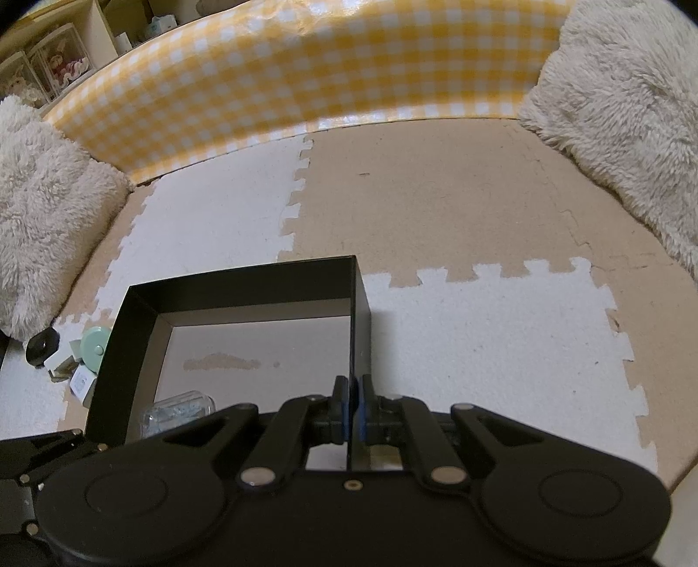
The nearer to the camera, of the point at (173, 370) and the point at (440, 180), is the point at (173, 370).
The actual distance between the point at (512, 279) and the point at (331, 73) is close to 13.2 in.
Looking through the camera, the point at (512, 279) is about 9.6 in away.
The straight-line distance between the point at (173, 370) and the point at (485, 63) is 19.9 in.
In this photo, of the point at (331, 73) and the point at (512, 265), the one closer to the camera is the point at (512, 265).
Seen from the camera, the point at (313, 339) lies at a depth of 9.6 in.
